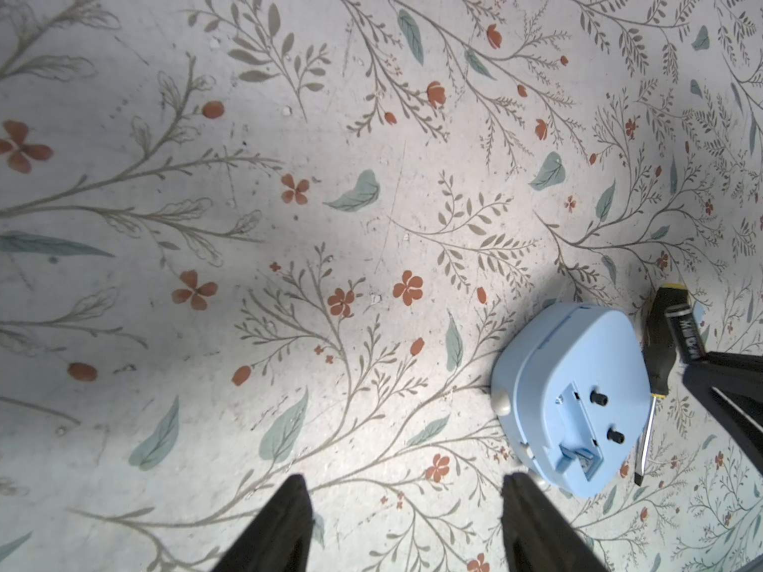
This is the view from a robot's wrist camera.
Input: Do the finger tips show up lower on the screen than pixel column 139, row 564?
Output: No
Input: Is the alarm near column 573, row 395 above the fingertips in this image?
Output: Yes
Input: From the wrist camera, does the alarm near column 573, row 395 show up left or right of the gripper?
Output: Right
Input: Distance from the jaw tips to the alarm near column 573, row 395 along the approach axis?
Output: 76 mm
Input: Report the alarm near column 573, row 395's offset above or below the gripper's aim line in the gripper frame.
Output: 35 mm down
